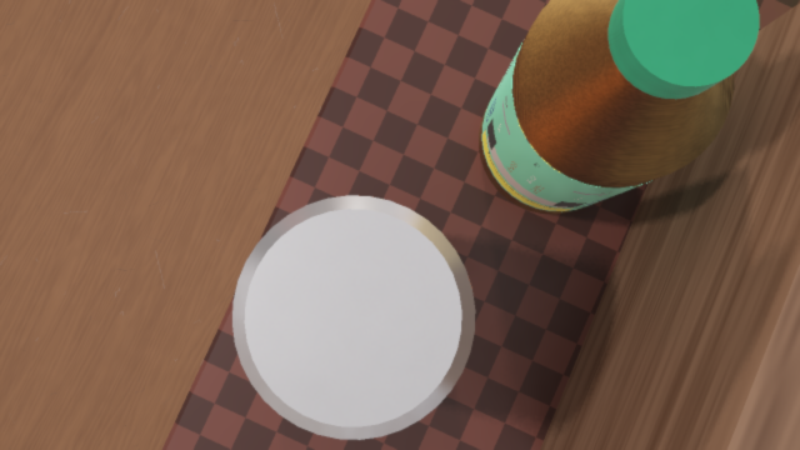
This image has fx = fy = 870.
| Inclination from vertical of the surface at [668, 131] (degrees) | 27° |
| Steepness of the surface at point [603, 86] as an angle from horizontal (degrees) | 63° |
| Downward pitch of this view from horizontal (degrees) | 86° |
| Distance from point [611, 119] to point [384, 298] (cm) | 7.5 cm |
